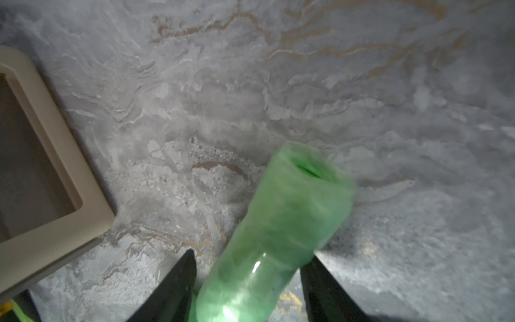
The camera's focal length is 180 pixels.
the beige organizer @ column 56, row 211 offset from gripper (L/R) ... 13cm to the left
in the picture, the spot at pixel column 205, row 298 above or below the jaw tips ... below
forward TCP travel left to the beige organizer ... 3cm
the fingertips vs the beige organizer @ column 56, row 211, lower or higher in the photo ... lower
